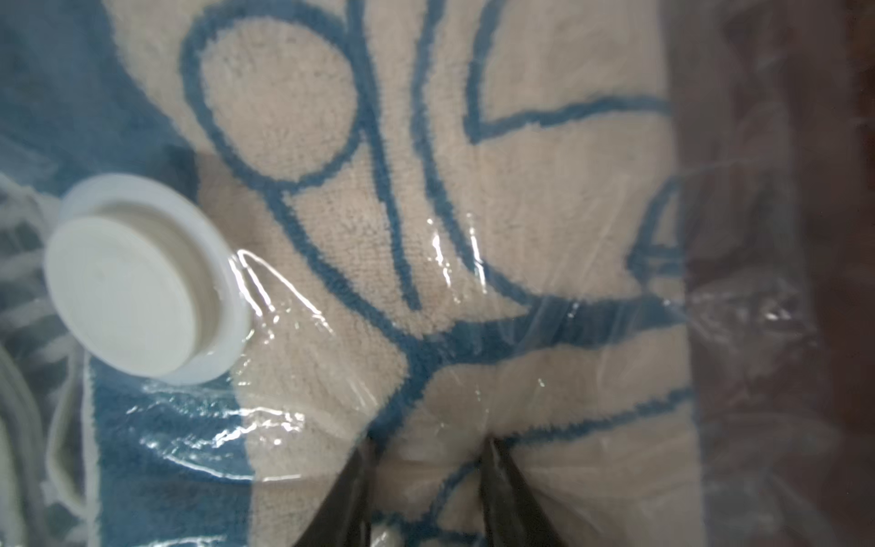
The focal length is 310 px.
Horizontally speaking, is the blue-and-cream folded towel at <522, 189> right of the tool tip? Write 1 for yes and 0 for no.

1

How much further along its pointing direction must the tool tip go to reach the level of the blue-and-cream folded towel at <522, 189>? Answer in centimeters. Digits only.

1.8

